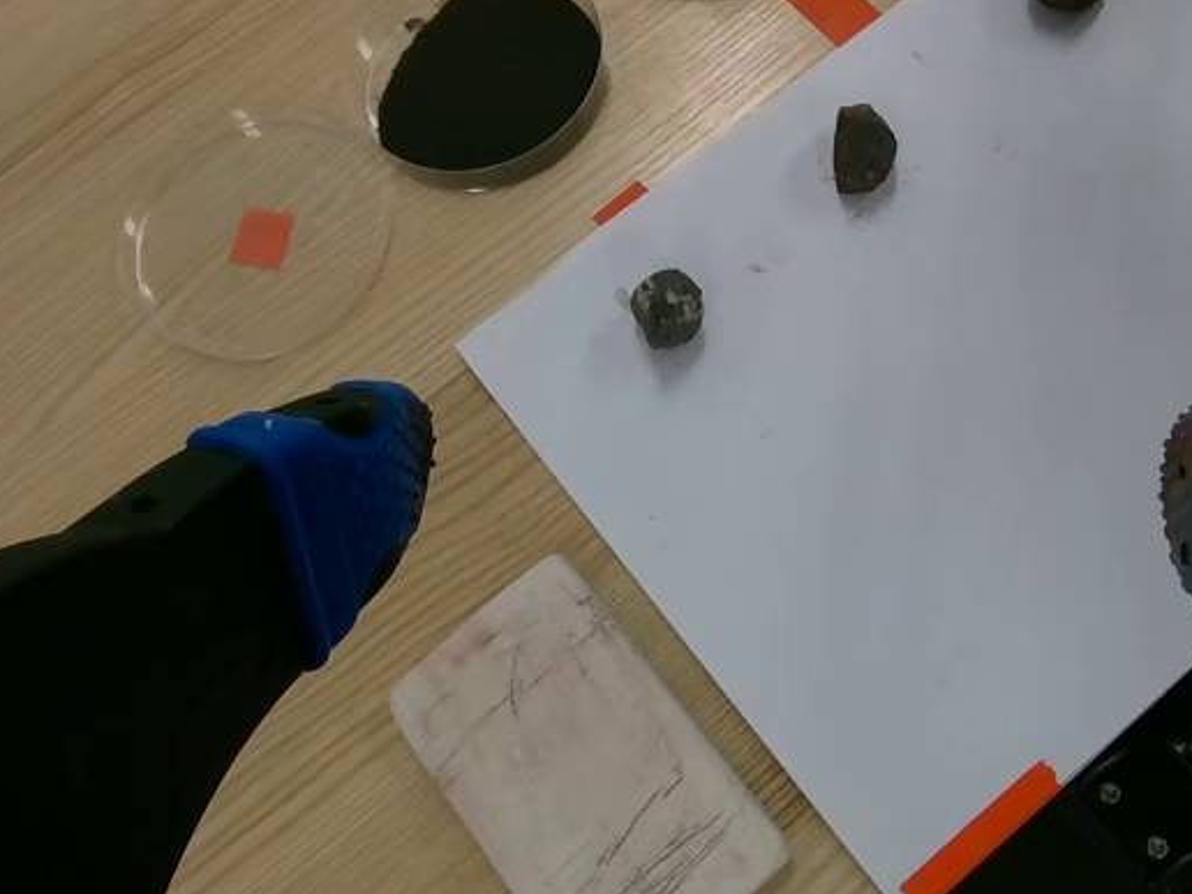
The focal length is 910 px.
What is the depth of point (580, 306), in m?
0.28
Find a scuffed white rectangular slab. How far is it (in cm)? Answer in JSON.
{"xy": [580, 758], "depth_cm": 23.6}
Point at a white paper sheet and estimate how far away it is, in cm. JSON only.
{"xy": [985, 426], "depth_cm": 26.3}
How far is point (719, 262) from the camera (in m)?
0.28
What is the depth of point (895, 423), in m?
0.27
